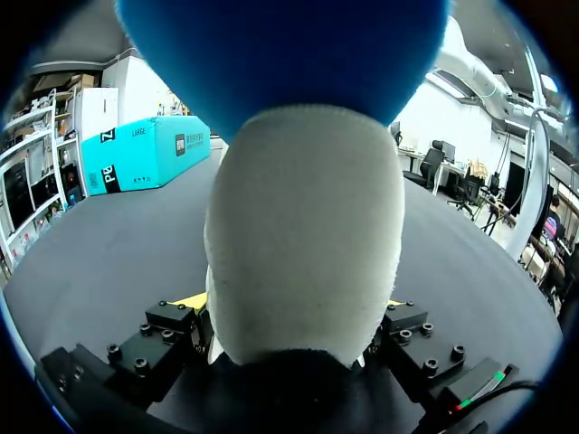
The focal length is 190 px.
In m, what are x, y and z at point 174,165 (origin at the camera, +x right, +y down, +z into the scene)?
(-0.274, -0.135, 0.389)

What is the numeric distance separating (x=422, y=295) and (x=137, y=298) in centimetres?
24.7

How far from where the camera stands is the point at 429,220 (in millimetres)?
273

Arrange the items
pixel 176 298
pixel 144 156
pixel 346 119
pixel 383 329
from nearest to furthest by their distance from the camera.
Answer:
pixel 346 119, pixel 383 329, pixel 176 298, pixel 144 156

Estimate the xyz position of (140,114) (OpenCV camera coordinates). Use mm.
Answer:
(-2708, -1981, 2308)

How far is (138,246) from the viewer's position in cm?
16.9

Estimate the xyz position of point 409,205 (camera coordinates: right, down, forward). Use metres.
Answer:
(0.243, -0.032, 0.325)

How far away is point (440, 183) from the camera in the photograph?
3322mm

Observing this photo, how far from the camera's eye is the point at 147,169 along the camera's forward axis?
0.312 meters

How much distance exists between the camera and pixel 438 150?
7.276 feet

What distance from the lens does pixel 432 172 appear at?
2.237 metres

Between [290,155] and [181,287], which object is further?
[181,287]

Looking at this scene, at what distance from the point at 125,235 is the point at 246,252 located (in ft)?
0.795

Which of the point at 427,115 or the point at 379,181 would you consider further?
the point at 427,115

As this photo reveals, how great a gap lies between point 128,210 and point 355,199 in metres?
0.355

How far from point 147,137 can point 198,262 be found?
312 mm

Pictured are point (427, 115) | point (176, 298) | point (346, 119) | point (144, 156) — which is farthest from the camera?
point (427, 115)

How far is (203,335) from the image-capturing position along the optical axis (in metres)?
0.072

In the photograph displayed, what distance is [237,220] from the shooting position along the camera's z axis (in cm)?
4.9

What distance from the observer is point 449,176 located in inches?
120.30

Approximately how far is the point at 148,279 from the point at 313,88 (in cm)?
18.2

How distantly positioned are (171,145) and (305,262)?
1.505 feet

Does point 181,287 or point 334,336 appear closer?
point 334,336
